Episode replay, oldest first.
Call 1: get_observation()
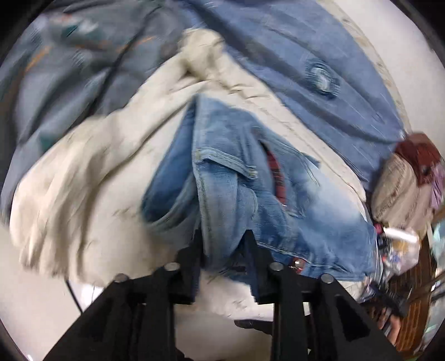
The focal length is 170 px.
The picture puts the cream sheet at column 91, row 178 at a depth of 119 millimetres.
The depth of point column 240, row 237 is 110 millimetres.
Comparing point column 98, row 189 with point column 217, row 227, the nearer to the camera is point column 217, row 227.
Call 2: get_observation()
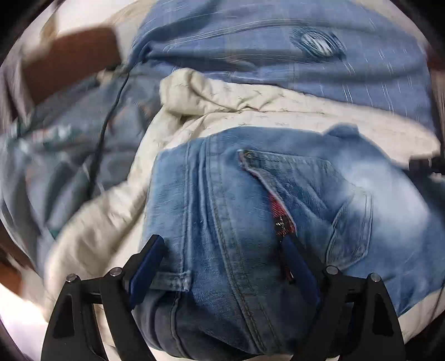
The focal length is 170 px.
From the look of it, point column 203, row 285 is 90 millimetres from the camera.
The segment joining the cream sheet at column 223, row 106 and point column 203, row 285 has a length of 319 millimetres.
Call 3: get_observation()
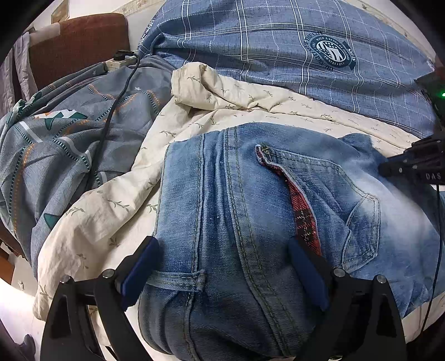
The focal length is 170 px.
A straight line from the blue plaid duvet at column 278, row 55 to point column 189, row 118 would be 267 millimetres long.
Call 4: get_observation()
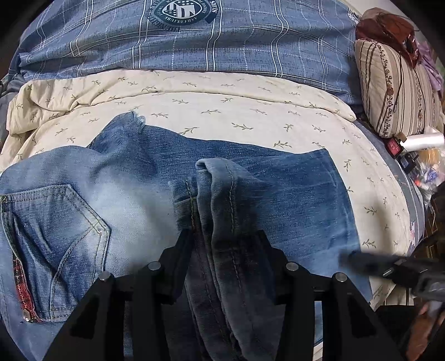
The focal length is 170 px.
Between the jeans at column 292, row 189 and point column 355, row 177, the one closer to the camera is the jeans at column 292, row 189.
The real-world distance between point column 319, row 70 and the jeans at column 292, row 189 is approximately 420 millimetres.
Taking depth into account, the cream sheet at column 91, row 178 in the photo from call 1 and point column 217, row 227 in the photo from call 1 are 119 millimetres apart.
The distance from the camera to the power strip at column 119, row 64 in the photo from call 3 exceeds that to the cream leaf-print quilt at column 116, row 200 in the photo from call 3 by 149 millimetres.
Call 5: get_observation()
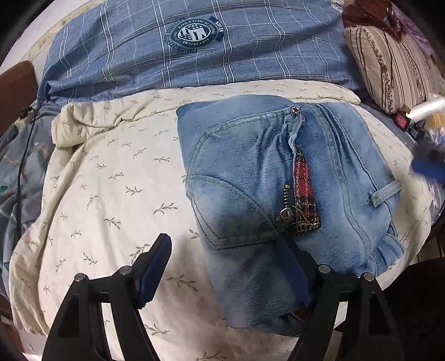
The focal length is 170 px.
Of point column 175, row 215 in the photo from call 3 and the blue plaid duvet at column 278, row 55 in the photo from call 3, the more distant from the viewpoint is the blue plaid duvet at column 278, row 55 in the photo from call 3.
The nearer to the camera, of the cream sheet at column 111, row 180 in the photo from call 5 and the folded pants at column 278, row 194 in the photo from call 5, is the folded pants.
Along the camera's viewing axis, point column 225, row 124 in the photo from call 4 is 199 millimetres out.
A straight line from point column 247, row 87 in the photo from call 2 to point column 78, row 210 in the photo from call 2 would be 403 millimetres long.
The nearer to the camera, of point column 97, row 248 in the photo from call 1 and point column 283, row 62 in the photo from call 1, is point column 97, row 248 in the photo from call 1.
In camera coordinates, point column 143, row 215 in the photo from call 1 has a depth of 152 millimetres.
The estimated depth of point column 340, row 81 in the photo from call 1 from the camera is 379 millimetres.
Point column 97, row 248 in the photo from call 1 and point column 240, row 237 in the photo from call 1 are 136 millimetres apart.
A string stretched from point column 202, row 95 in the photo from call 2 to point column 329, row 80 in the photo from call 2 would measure 316 millimetres.
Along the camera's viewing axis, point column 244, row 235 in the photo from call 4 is 111 millimetres out.
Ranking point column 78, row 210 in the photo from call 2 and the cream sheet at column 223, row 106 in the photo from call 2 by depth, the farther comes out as the cream sheet at column 223, row 106 in the photo from call 2.
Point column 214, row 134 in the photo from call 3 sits 149 millimetres from the camera.
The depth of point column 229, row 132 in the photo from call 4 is 192 millimetres.
